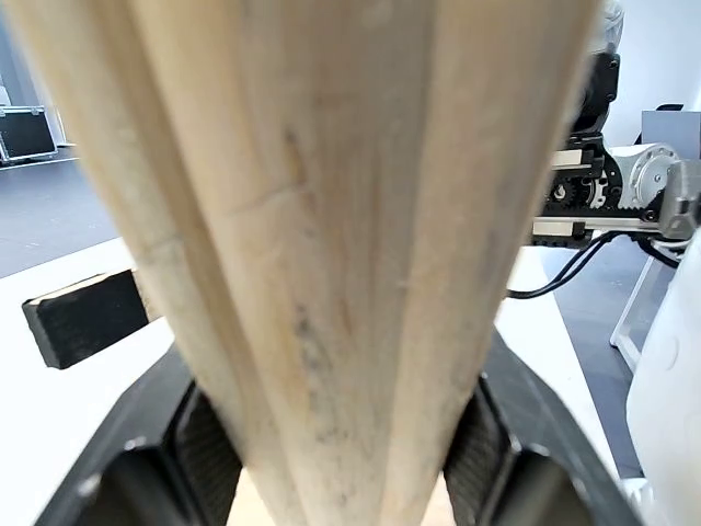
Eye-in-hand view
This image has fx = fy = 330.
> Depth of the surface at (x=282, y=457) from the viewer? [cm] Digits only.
6.4
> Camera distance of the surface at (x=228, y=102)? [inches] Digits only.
1.2
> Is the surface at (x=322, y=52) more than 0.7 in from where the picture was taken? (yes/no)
Yes.
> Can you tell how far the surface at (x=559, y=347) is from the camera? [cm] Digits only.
35.2
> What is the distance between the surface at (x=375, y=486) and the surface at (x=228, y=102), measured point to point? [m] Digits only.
0.070
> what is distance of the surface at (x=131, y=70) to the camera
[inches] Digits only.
1.2
